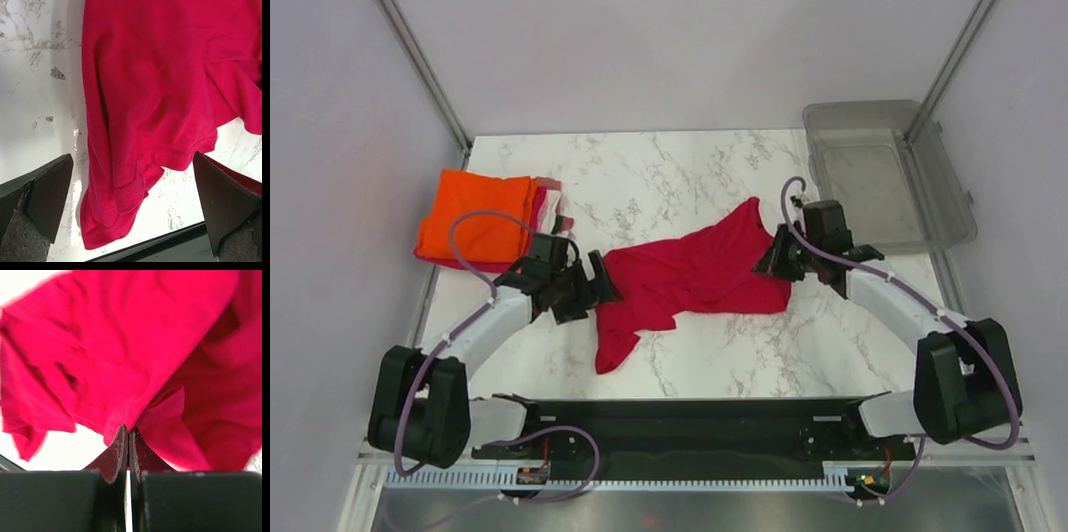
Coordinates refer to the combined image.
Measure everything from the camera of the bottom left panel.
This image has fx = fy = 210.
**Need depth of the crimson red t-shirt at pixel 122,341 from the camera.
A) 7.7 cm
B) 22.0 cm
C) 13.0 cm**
B) 22.0 cm

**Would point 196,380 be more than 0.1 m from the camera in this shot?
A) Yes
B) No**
A) Yes

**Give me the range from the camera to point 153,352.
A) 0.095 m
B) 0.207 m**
B) 0.207 m

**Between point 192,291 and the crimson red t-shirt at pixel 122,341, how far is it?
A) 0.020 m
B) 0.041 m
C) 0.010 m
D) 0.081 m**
D) 0.081 m

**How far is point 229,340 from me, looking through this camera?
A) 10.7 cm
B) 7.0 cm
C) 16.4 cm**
C) 16.4 cm

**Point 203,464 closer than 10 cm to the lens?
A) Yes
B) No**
B) No

